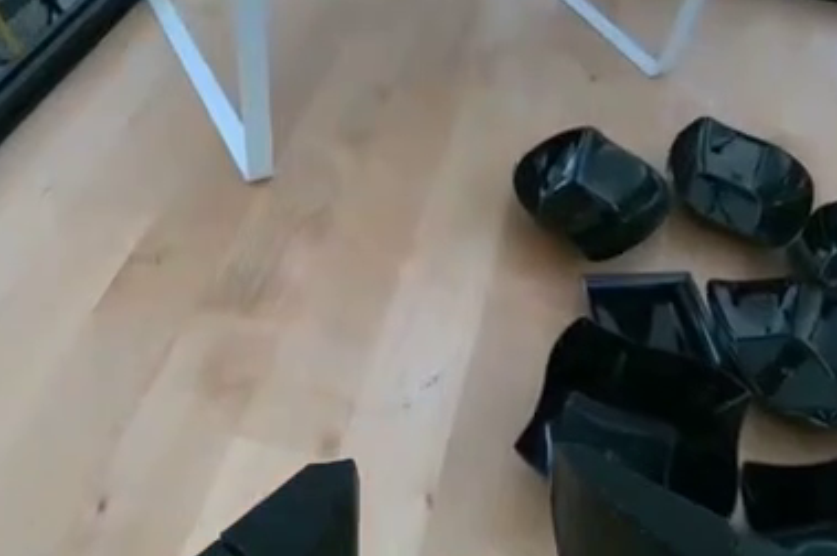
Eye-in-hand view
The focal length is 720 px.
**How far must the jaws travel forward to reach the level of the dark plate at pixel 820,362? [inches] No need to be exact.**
About 9 in

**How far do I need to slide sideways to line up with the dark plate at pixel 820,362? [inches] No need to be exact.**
Right 8 in

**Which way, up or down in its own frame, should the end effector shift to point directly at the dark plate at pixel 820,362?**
Down

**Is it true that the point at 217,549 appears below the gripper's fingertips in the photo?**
Yes

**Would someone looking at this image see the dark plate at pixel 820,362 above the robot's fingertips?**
Yes

